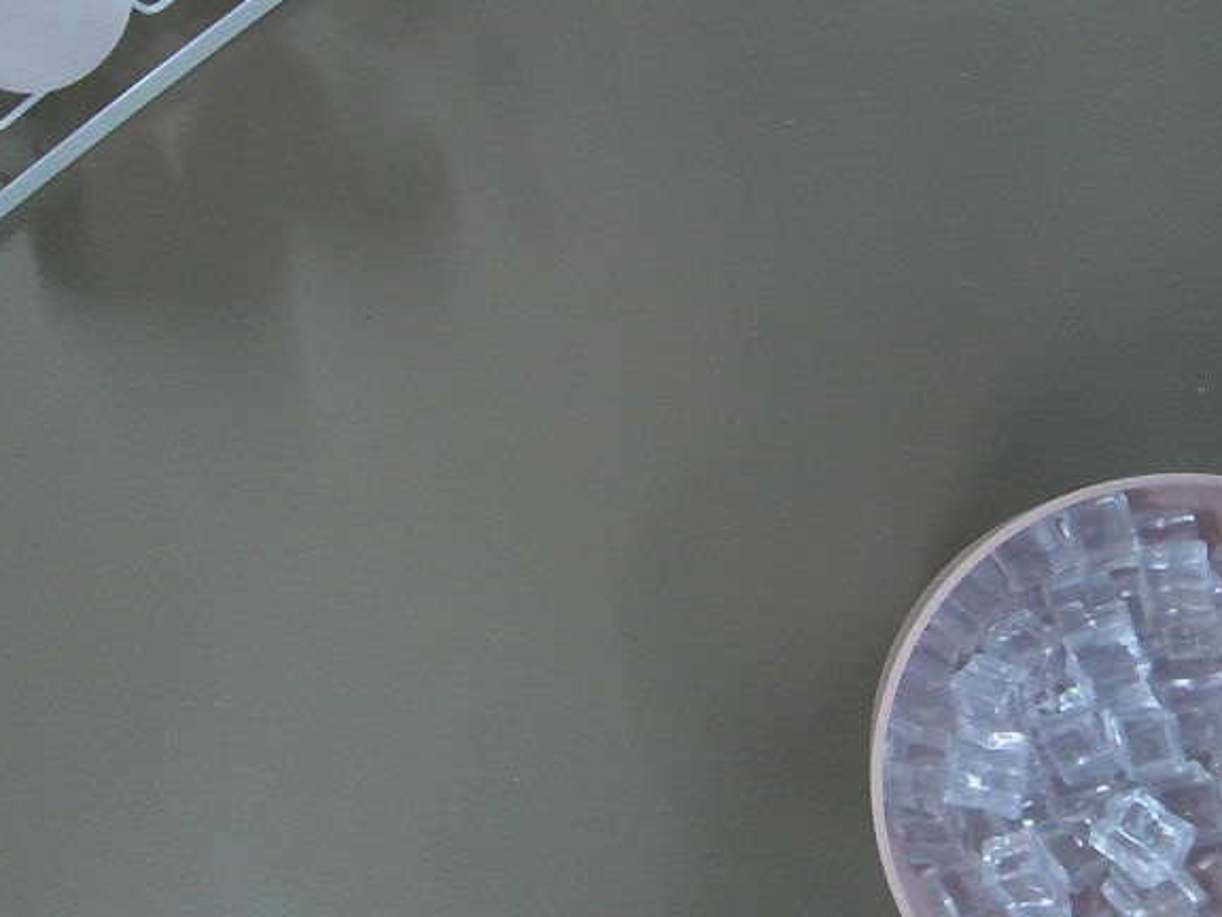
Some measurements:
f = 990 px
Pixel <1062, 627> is 6.8 cm above the table.
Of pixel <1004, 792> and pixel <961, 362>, pixel <961, 362> is lower.
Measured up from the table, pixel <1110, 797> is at 5.5 cm.
